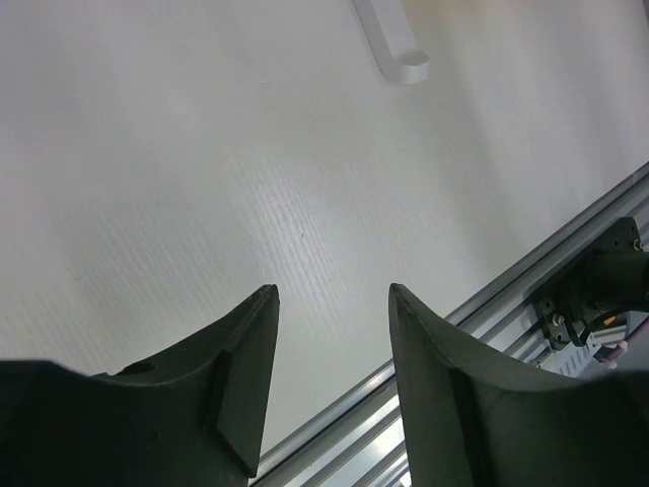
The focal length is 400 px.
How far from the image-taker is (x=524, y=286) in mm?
401

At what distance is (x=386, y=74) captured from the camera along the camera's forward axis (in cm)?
31.6

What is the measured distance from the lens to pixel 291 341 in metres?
0.29

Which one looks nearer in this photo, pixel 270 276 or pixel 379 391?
pixel 270 276

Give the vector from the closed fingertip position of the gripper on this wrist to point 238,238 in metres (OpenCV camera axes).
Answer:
(-0.062, -0.023, 0.119)

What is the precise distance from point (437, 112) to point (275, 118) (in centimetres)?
15.2

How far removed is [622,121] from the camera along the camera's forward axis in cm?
48.1

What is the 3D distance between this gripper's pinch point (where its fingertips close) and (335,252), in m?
0.15

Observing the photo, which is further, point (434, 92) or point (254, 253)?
point (434, 92)

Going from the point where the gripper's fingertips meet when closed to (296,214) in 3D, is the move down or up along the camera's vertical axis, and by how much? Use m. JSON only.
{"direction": "up", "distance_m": 0.041}

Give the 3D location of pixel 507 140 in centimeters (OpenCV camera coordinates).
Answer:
(17.5, -10.2, 38.8)

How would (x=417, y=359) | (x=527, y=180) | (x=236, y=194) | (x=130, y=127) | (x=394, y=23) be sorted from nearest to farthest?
(x=417, y=359)
(x=130, y=127)
(x=236, y=194)
(x=394, y=23)
(x=527, y=180)

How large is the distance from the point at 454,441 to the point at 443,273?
0.29 metres

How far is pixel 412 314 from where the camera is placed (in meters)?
0.11

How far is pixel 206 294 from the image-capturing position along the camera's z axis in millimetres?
260

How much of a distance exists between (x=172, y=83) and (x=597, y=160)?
1.522 feet

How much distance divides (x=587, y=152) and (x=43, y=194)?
0.52 metres

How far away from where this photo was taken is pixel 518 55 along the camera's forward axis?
1.293ft

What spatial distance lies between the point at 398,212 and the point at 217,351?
0.856ft

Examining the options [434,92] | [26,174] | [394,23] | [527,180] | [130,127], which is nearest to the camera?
[26,174]

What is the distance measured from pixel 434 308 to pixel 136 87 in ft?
0.92

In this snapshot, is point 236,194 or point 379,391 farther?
point 379,391

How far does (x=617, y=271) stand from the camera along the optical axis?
0.40m

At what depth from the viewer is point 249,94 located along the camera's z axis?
27.1 cm

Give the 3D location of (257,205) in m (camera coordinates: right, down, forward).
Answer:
(-0.050, -0.027, 0.274)

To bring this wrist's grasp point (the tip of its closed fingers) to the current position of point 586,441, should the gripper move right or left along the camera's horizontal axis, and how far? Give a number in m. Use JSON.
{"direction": "right", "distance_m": 0.024}

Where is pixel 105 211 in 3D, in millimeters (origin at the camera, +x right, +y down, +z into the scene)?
(-132, -19, 233)
